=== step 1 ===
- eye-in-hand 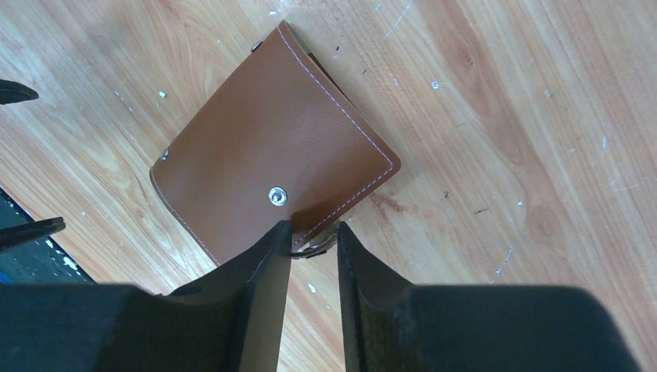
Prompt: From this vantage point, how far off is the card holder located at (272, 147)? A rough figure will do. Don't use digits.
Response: One hundred forty-five millimetres

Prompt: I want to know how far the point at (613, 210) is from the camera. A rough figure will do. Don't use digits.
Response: One hundred forty-nine millimetres

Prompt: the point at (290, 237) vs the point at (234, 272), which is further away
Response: The point at (290, 237)

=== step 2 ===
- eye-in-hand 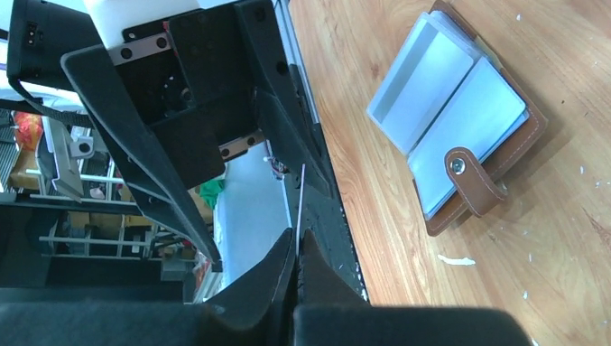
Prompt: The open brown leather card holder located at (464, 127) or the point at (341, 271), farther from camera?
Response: The point at (341, 271)

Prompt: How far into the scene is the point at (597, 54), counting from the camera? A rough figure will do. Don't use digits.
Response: One hundred ninety-four millimetres

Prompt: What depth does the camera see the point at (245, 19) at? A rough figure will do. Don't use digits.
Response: Two hundred twenty-three millimetres

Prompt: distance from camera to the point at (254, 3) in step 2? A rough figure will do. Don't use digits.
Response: Two hundred twenty-six millimetres

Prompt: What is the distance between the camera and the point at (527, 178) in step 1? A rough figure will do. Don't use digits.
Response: One hundred fifty-one millimetres

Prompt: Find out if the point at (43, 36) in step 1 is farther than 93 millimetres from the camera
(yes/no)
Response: Yes

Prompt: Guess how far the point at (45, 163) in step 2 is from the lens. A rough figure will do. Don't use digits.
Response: Seven hundred sixty-nine millimetres

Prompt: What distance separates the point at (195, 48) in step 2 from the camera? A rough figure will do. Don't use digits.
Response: Two hundred twenty-six millimetres

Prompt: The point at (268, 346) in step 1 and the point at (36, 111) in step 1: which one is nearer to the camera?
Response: The point at (268, 346) in step 1

